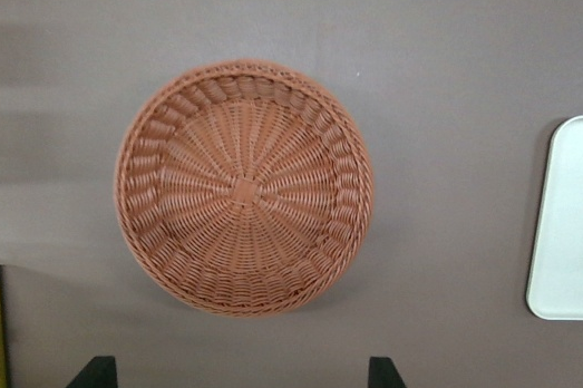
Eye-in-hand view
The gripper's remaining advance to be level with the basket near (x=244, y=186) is 37.9 cm.
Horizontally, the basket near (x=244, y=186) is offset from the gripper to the left.
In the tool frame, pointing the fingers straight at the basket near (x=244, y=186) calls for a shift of 2.7 cm to the left and 3.8 cm up.
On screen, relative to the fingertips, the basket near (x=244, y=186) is higher.
